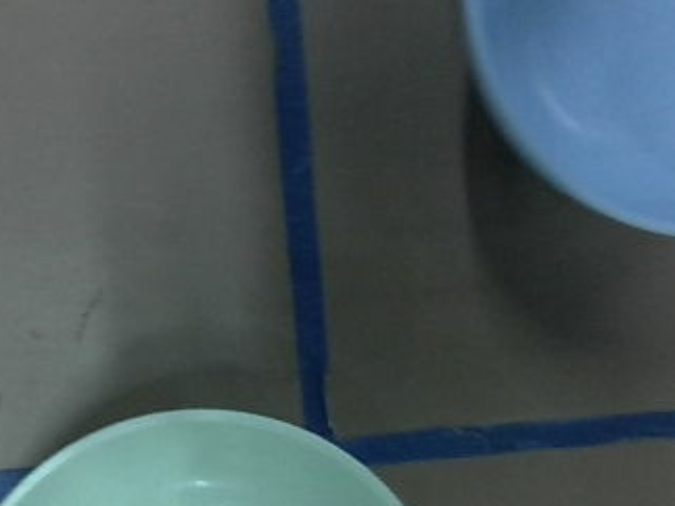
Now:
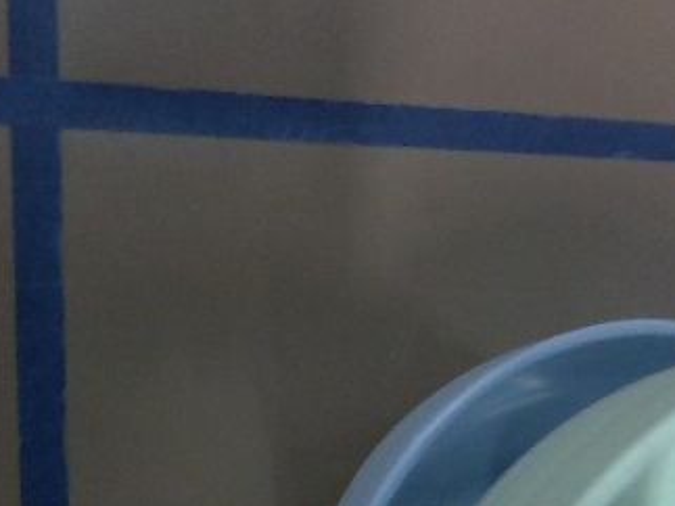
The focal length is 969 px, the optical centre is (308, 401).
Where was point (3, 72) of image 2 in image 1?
out of view
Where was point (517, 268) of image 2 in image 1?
out of view
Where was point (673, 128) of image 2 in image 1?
out of view
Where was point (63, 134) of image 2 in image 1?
out of view
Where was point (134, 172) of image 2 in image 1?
out of view
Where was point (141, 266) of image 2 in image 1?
out of view
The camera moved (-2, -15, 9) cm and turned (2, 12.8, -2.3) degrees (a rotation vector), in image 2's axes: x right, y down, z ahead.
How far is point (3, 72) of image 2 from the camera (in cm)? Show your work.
In image 1: out of view, so can't triangulate
Depth by eye ≈ 19.7 cm
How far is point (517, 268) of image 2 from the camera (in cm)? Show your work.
In image 1: out of view, so can't triangulate
Depth by eye ≈ 23.8 cm
